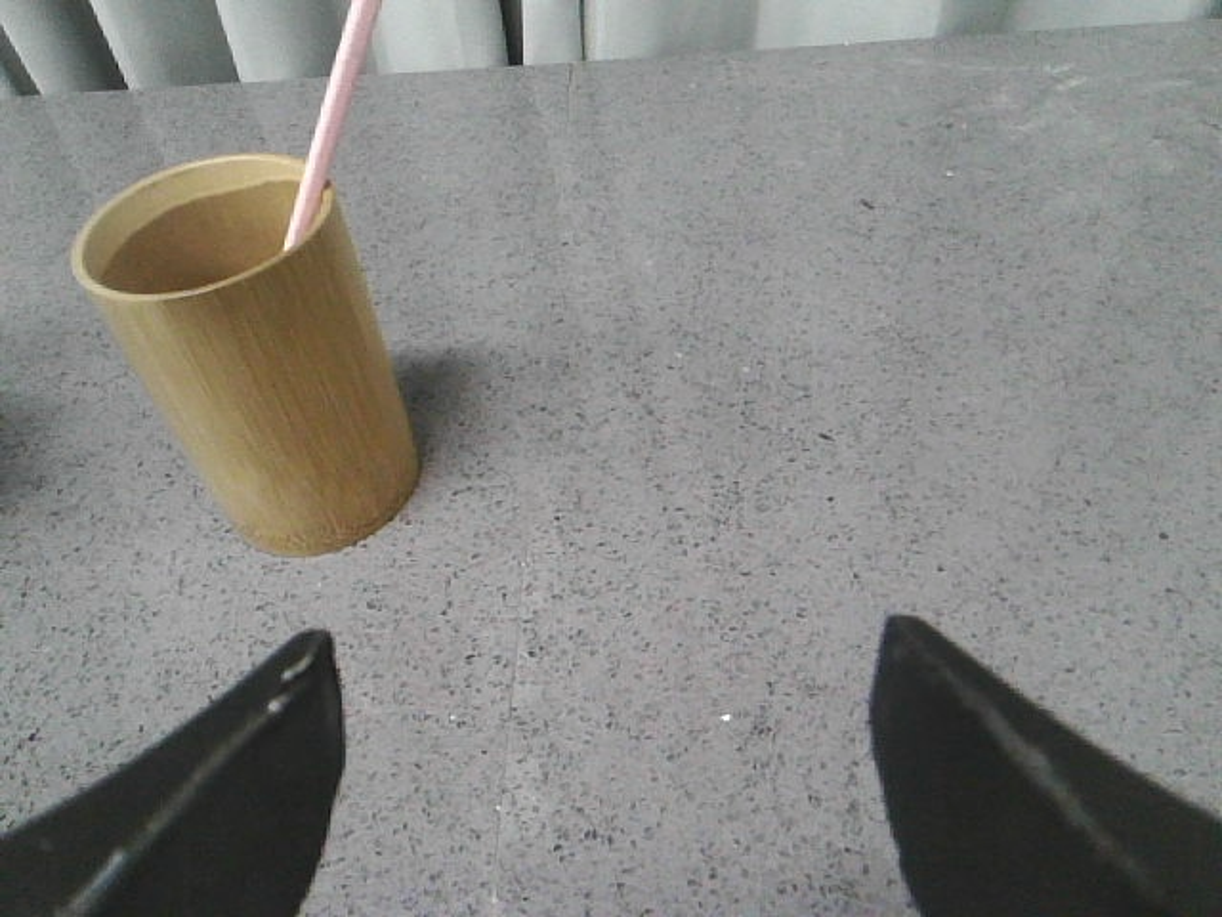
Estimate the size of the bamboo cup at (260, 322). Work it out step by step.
Actual size ≈ 14.4 cm
Edges: (166, 173), (385, 520)
Size in the image = √((385 − 166)² + (520 − 173)²) = 410 px
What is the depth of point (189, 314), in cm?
27.3
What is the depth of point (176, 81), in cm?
68.0
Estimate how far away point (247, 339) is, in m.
0.28
